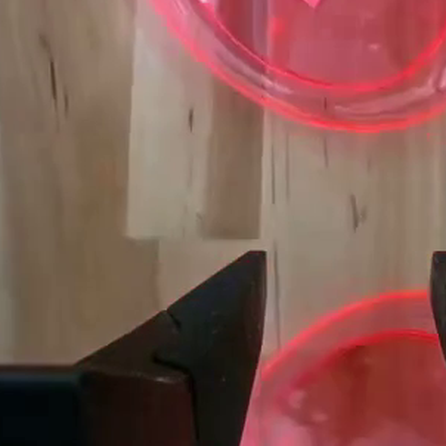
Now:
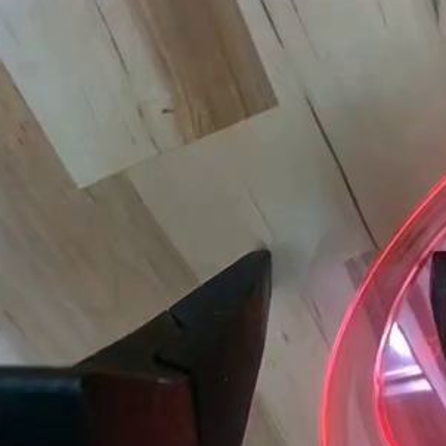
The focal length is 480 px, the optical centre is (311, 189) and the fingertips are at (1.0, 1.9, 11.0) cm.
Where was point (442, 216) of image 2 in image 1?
[325, 341]
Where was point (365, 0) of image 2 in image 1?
[323, 205]
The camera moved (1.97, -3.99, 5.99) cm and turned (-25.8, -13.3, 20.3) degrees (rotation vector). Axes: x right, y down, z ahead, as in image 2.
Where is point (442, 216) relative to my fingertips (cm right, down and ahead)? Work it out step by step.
Match in image 1: (325, 341)
Lens distortion: small
Without the rotation = (325, 341) rotated by (25.8, 13.3, -20.3) degrees = (451, 90)
Parallax in y = 90 - 216 = -126 px
Pixels from centre = 90 - 189 = -99 px
Depth = (focal length · move down - pixels from centre · move ahead) / parallax = (480 · (-3.99) - (-99) · 5.99) / (-126) = (-1915.2 - (-593.01)) / (-126) = -1322.19 / (-126) = 10.5 cm
Right of the camera = (x - centre x) · depth / focal length = (442 - 311) · 10.5 / 480 = 2.9 cm
Down from the camera = (y - centre y) · depth / focal length = (216 - 189) · 10.5 / 480 = 0.6 cm
Offset = (right, down, depth) - fingertips = (2.9, 0.6, 10.5) - (1.0, 1.9, 11.0) = (1.9, -1.3, -0.5) cm
Between the fingers? maybe
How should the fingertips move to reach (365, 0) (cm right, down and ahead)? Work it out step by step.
Match in image 1: (323, 205)
Lens distortion: small
Without the rotation = (323, 205) rotated by (25.8, 13.3, -20.3) degrees = (407, -51)
Parallax in y = -51 - 0 = -51 px
Pixels from centre = -51 - 189 = -240 px
Depth = (focal length · move down - pixels from centre · move ahead) / parallax = (480 · (-3.99) - (-240) · 5.99) / (-51) = (-1915.2 - (-1437.6)) / (-51) = -477.6 / (-51) = 9.4 cm
Right of the camera = (x - centre x) · depth / focal length = (365 - 311) · 9.4 / 480 = 1.1 cm
Down from the camera = (y - centre y) · depth / focal length = (0 - 189) · 9.4 / 480 = -3.7 cm
Offset = (right, down, depth) - fingertips = (1.1, -3.7, 9.4) - (1.0, 1.9, 11.0) = (0.1, -5.6, -1.6) cm
Between the fingers? no
